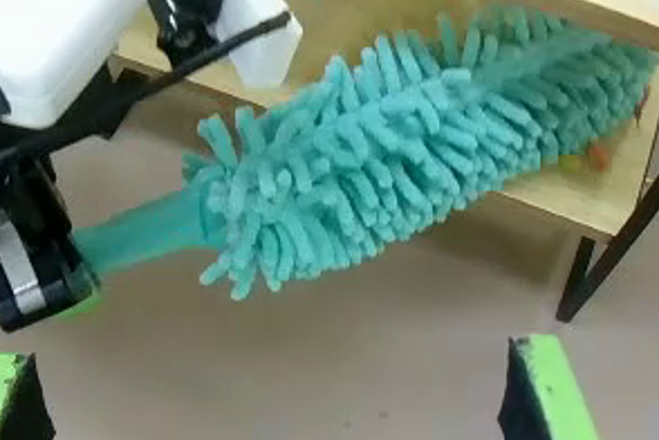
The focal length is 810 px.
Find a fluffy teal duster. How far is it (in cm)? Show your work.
Position in the image: (433, 131)
Edge pixels: (327, 67), (407, 236)
Span in the image = √((407 - 327)² + (236 - 67)²) = 187 px
True span ≈ 8.8 cm
Depth = focal length × true span / span in the image = 810 × 8.8 / 187 = 38.1 cm
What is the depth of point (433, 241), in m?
0.595
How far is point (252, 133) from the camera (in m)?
0.365
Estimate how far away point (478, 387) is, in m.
0.538
